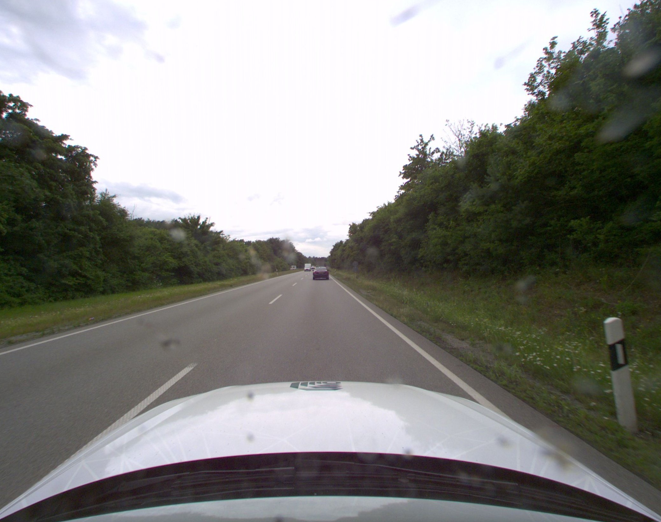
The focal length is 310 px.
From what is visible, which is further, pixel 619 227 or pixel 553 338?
pixel 619 227

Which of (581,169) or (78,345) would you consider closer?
(78,345)

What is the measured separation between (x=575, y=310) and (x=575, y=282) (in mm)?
2786

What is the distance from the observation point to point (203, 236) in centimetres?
5264

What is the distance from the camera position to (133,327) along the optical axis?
769 cm

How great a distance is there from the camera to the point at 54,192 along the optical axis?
63.0 ft

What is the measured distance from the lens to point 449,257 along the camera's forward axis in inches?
646

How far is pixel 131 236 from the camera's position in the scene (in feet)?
87.3

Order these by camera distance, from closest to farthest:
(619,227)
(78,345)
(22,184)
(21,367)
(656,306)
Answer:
1. (21,367)
2. (78,345)
3. (656,306)
4. (619,227)
5. (22,184)

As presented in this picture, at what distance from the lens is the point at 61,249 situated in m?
19.8

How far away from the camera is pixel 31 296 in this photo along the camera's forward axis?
16378 mm

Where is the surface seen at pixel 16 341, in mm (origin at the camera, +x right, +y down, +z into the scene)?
(-6665, 1692, 6108)

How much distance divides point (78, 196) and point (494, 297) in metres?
26.2

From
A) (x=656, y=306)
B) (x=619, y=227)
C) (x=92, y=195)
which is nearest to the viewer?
(x=656, y=306)

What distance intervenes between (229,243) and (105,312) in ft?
193

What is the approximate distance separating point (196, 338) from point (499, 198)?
450 inches

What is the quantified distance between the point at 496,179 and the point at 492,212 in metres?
3.28

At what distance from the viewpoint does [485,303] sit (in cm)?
1130

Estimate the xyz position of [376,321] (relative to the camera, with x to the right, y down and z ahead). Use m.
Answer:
(1.20, 1.61, 8.41)

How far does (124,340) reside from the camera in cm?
633

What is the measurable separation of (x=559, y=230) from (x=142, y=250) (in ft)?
111

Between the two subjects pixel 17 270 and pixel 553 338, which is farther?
pixel 17 270

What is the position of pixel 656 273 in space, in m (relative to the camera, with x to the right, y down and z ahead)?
(7.61, 0.30, 7.78)
